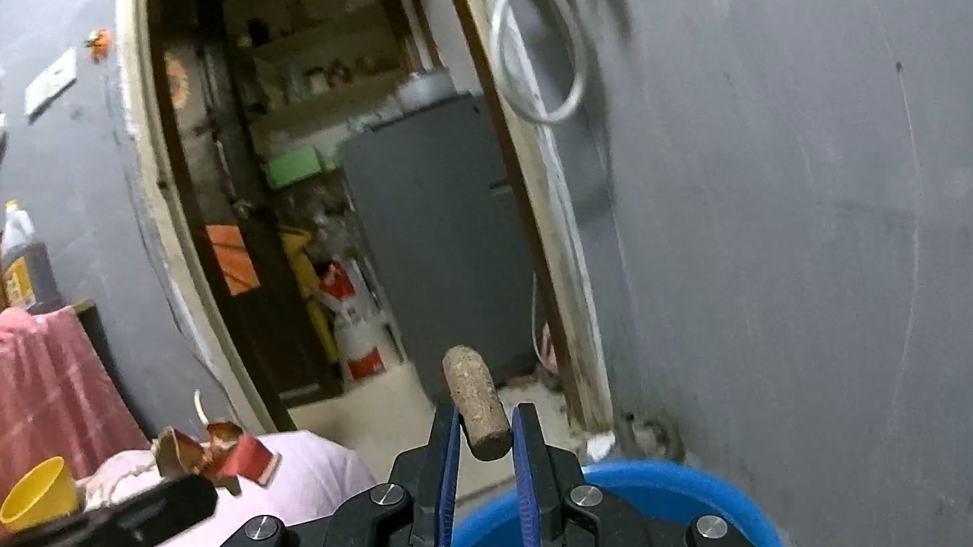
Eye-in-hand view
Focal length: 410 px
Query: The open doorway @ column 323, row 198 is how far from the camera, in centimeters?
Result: 163.7
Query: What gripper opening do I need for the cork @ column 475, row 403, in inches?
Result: 0.5
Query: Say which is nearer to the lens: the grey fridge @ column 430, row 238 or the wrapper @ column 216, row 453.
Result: wrapper
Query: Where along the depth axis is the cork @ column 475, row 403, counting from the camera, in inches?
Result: 4.7
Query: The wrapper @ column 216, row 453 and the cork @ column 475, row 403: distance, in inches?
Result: 4.0
